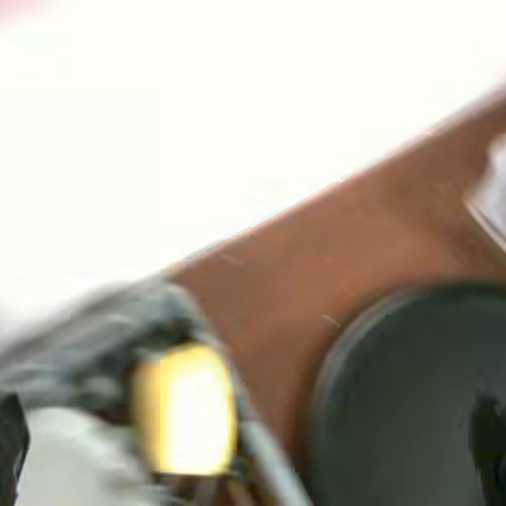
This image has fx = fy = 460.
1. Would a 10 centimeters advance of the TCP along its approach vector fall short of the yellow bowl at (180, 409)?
yes
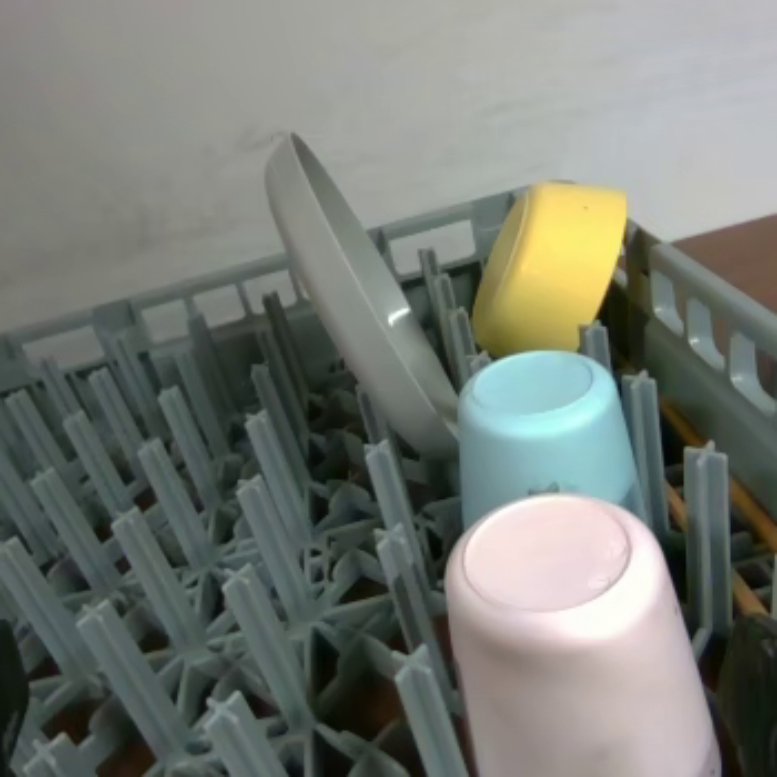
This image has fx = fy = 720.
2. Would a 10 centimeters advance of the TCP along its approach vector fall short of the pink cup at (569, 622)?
no
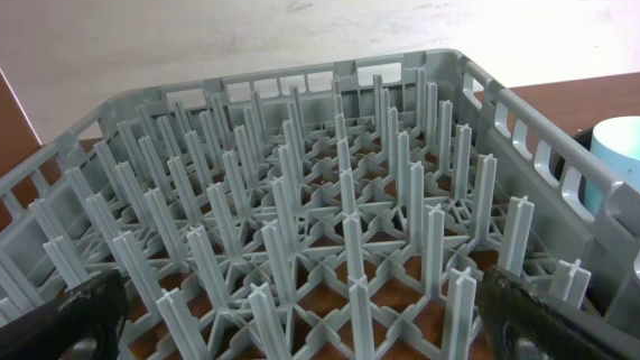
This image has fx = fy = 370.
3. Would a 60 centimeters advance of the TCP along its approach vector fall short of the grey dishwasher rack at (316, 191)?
no
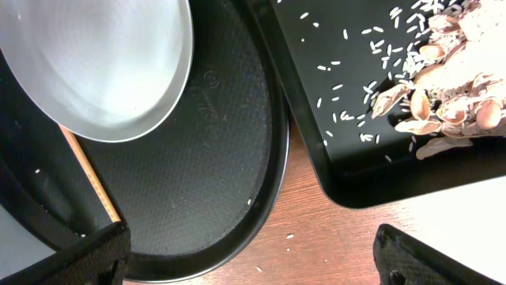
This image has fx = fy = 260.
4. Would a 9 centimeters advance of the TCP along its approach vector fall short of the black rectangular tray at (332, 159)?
yes
